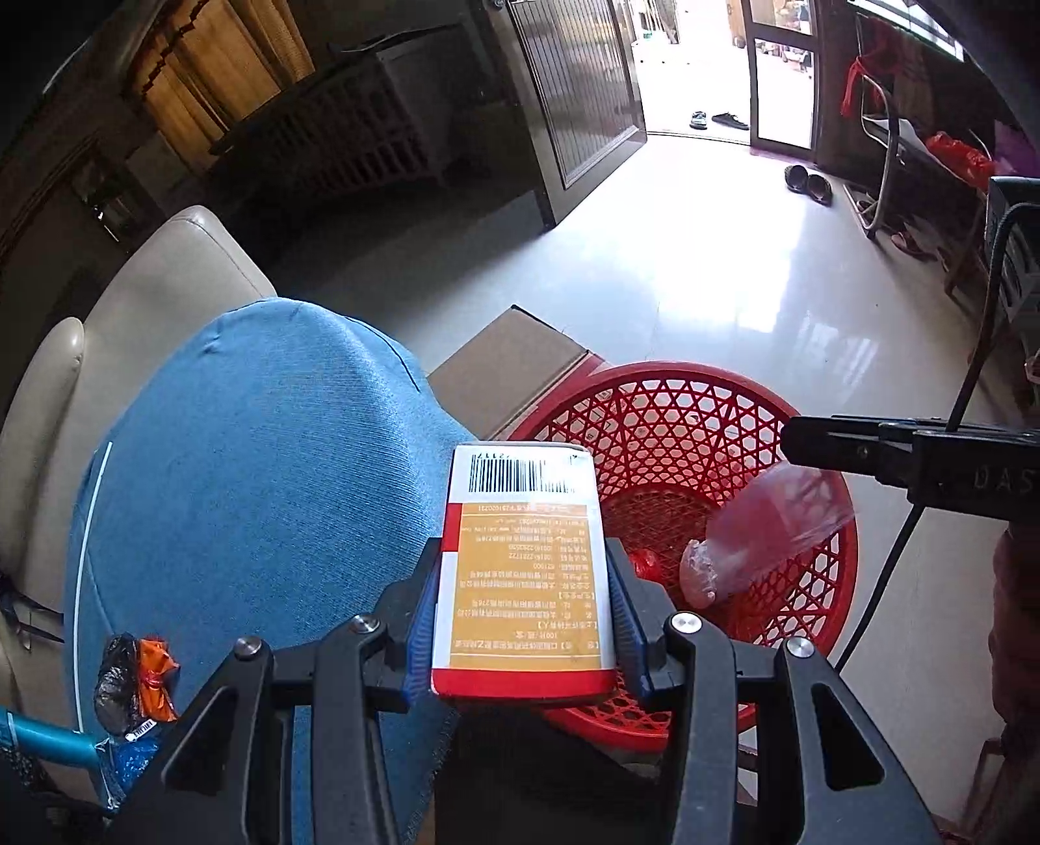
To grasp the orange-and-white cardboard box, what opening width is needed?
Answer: 4.5 cm
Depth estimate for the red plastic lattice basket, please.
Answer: 28.9 cm
